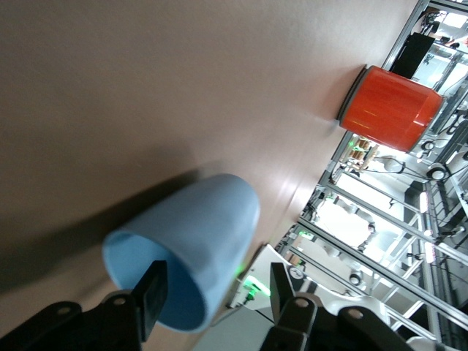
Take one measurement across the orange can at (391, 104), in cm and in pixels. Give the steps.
Physical span ≈ 17.1 cm
Opposite edges: (376, 141), (403, 77)
Span in the image = √((403 − 376)² + (141 − 77)²) = 69 px
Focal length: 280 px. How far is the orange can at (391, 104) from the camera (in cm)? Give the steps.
Distance = focal length × physical span / span in the image = 280 × 17.1 / 69 = 69.4 cm
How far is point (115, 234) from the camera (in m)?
0.162
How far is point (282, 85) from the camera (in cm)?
29.9
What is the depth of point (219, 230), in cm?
17.0
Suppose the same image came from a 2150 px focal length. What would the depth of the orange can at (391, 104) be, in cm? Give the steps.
Distance = focal length × physical span / span in the image = 2150 × 17.1 / 69 = 532.8 cm
